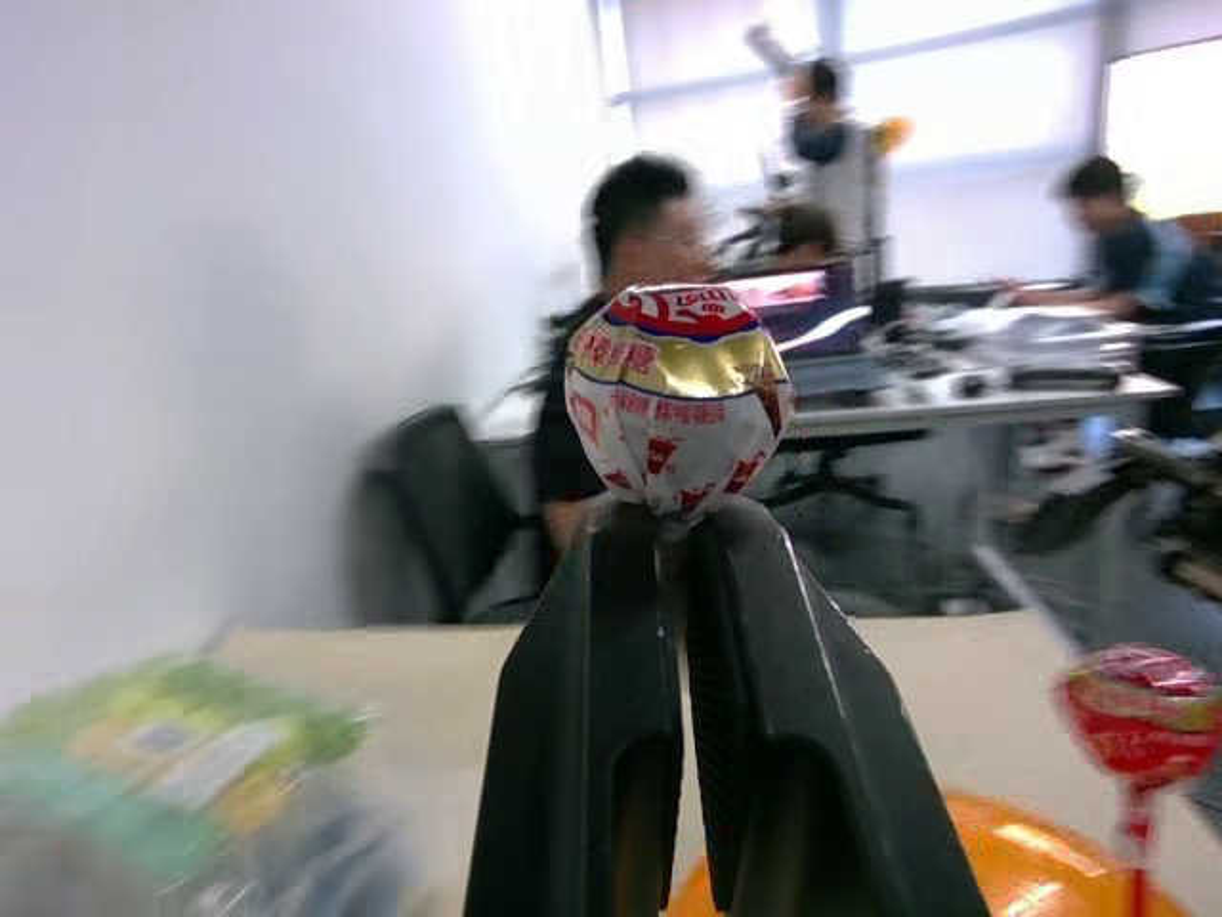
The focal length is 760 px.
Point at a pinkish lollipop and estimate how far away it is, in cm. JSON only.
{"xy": [674, 396], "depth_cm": 8.2}
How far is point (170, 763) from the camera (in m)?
0.451
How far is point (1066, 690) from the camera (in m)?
0.183
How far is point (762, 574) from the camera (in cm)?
7.4
